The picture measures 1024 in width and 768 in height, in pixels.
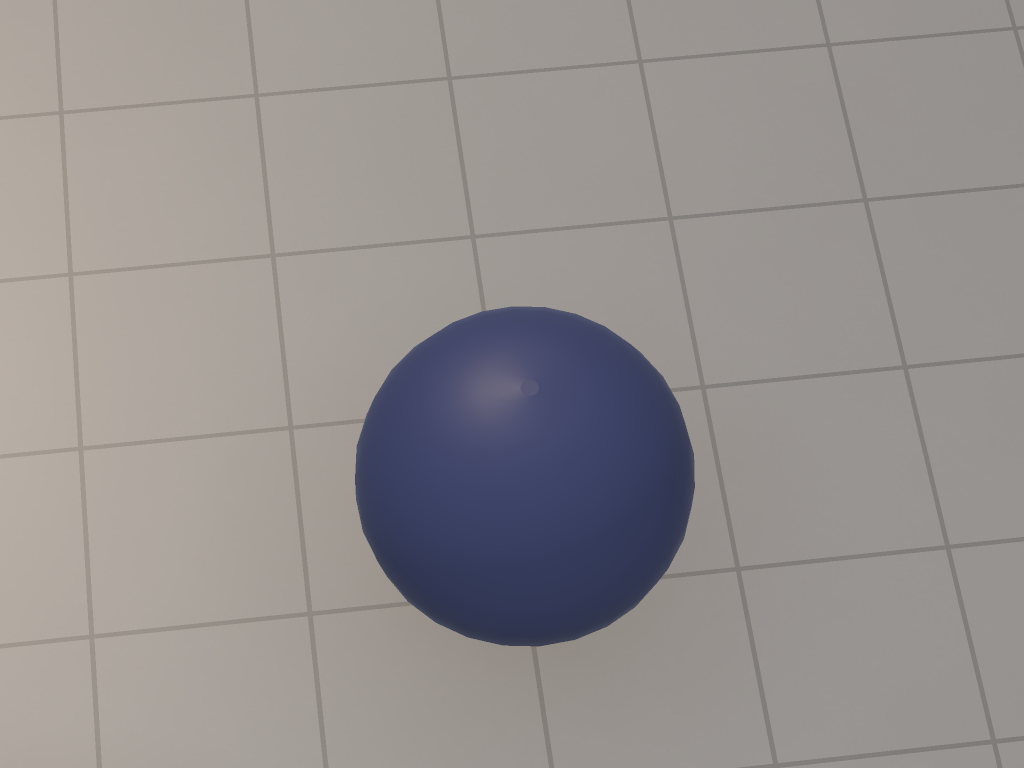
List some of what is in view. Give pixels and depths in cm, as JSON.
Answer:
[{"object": "ball", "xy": [524, 476], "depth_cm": 44.3}]

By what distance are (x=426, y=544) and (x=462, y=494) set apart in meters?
0.01

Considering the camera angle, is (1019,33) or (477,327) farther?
(1019,33)

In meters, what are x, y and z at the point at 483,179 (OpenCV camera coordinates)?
(-0.005, -0.039, 0.538)

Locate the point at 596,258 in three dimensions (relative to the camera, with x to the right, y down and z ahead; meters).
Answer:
(0.016, -0.024, 0.529)

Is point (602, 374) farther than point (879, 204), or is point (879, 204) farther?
point (879, 204)

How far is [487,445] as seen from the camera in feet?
1.46

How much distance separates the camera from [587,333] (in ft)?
1.51

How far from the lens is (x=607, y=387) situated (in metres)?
0.45

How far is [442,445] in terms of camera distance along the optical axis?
0.45m

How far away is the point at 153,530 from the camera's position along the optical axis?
49.7 cm

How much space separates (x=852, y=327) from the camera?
0.52 m

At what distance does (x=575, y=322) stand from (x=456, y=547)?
43 millimetres

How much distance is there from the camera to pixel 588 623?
0.46 metres

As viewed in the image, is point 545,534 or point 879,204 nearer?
point 545,534

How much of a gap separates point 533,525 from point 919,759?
0.277ft

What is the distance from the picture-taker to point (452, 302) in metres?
0.52

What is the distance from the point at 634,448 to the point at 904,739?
0.246 feet
